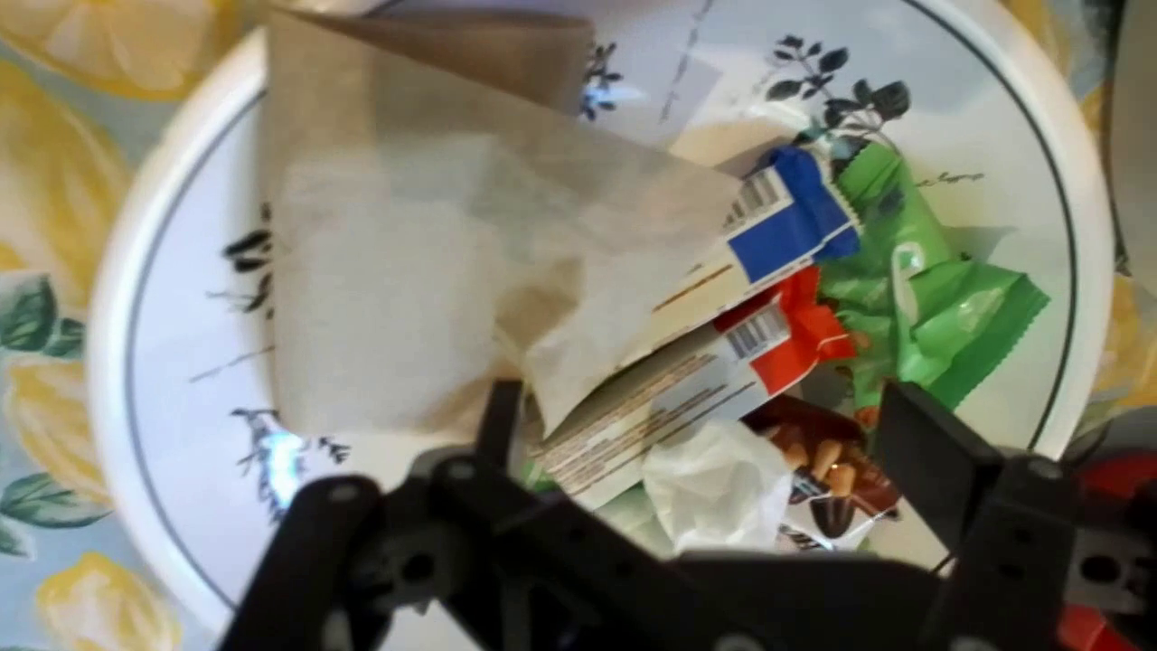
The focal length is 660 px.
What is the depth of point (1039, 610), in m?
0.08
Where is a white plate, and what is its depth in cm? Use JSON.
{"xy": [990, 134], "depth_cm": 19.7}
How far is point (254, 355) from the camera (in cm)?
22.7
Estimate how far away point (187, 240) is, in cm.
18.0
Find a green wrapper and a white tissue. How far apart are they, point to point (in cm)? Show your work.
Green wrapper: at (937, 310), depth ≈ 23.3 cm
White tissue: at (717, 477), depth ≈ 24.0 cm
Difference across the image ≈ 9.7 cm
Depth difference = 24.0 − 23.3 = 0.7 cm
Straight-line distance = √(difference across the image² + depth difference²) = √(9.7² + 0.7²) = 9.7 cm
